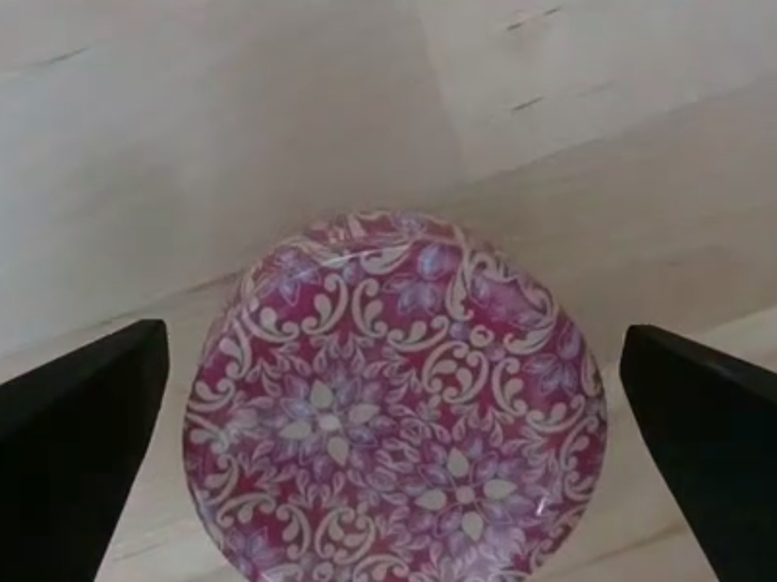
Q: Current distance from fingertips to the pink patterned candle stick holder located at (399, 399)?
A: ~2.5 cm
